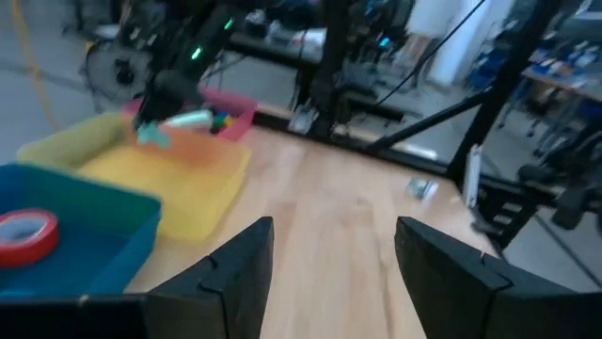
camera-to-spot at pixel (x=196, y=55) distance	0.395 m
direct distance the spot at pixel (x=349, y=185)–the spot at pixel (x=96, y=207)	0.434 m
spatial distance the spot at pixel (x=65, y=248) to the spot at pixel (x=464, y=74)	5.165 m
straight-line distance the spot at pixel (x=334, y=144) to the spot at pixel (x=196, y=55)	0.447 m
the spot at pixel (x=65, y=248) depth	0.347 m
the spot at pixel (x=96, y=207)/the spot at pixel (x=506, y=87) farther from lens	the spot at pixel (x=506, y=87)
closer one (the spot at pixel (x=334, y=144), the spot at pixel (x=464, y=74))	the spot at pixel (x=334, y=144)
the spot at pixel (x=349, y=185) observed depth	0.627 m
